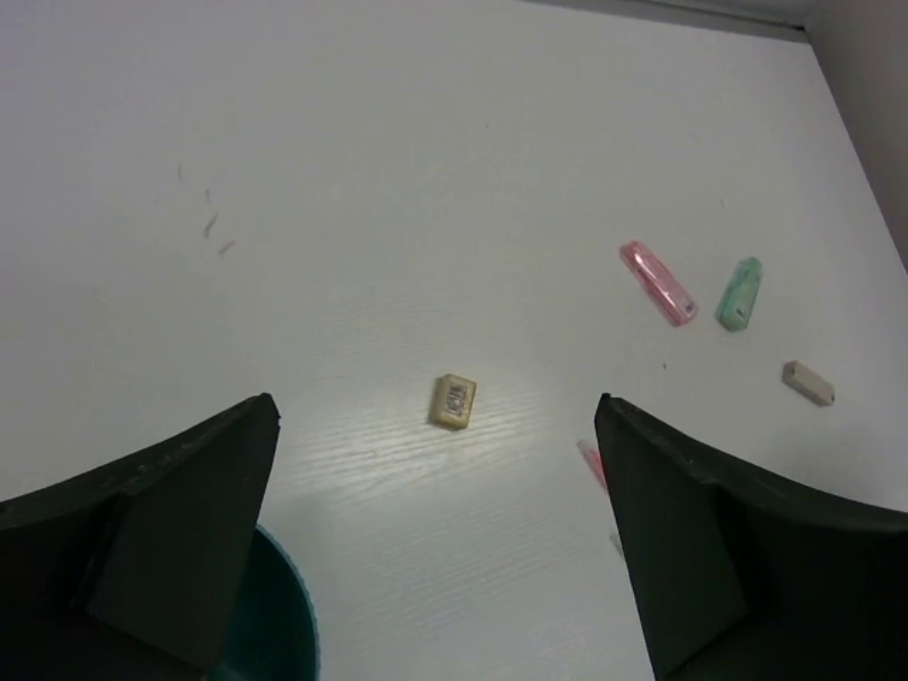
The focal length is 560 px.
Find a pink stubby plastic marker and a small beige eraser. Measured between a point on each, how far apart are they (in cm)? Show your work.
Pink stubby plastic marker: at (676, 304), depth ≈ 47.9 cm
Small beige eraser: at (451, 403), depth ≈ 37.8 cm
Offset in the image plane ≈ 20.6 cm
Depth offset = 47.9 − 37.8 = 10.1 cm
Distance = √(offset in the image plane² + depth offset²) = √(20.6² + 10.1²) = 22.9 cm
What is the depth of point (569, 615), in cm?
37.1
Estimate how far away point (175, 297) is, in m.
0.334
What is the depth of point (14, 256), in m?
0.308
